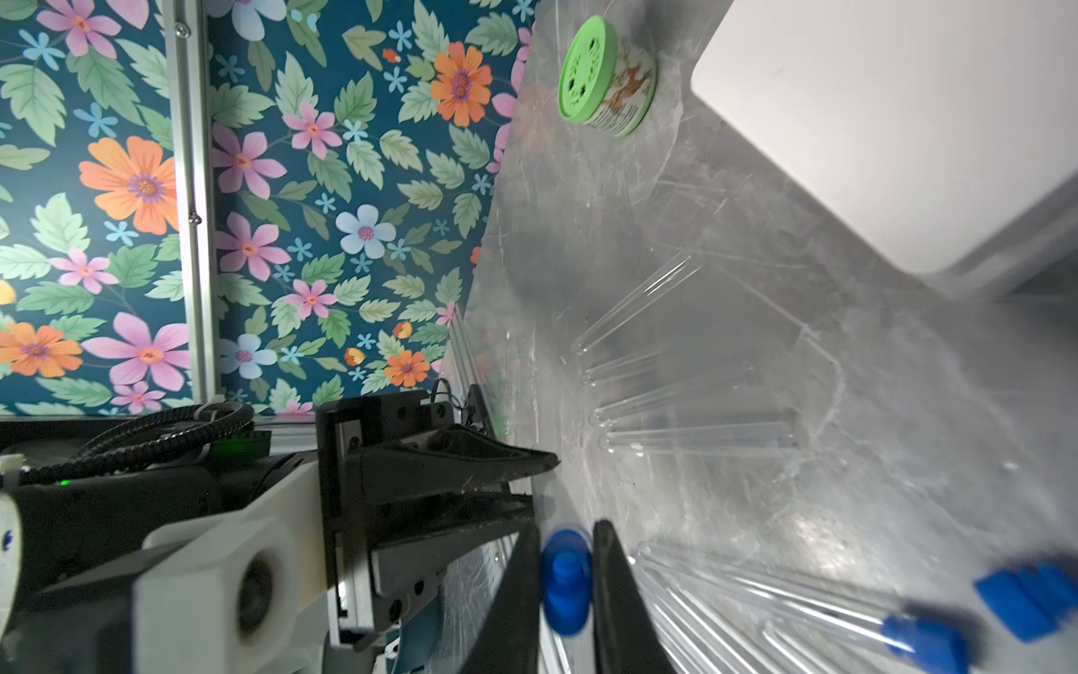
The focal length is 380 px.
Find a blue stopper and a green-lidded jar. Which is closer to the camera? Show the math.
Blue stopper: at (566, 553), depth ≈ 8.4 cm
Green-lidded jar: at (608, 71), depth ≈ 26.9 cm
Depths: 8.4 < 26.9
Closer to the camera: blue stopper
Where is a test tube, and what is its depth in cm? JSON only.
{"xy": [686, 263], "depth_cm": 24.9}
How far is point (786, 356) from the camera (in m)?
0.187
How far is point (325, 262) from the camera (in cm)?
65.3
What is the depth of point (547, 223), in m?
0.432
